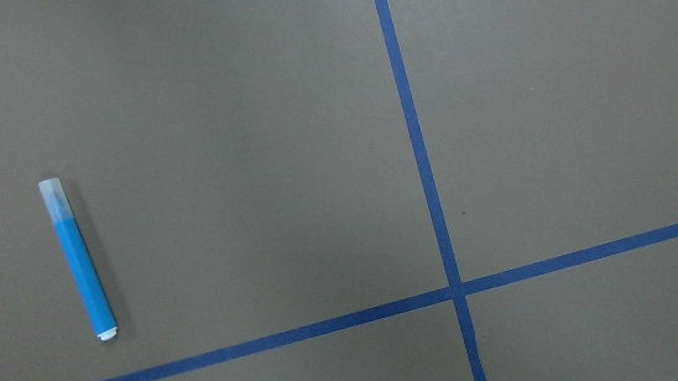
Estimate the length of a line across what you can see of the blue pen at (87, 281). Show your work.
Physical span ≈ 13.3 cm
Edge pixels: (48, 179), (109, 338)
Span in the image = √((109 - 48)² + (338 - 179)²) = 170 px
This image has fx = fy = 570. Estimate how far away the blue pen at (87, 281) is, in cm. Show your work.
Depth = focal length · physical span / span in the image = 570 · 13.3 / 170 = 44.6 cm
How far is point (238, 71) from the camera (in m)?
0.465
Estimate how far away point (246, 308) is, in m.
0.446
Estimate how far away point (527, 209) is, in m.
0.452
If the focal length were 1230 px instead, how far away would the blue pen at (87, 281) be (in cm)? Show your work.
Depth = focal length · physical span / span in the image = 1230 · 13.3 / 170 = 96.2 cm
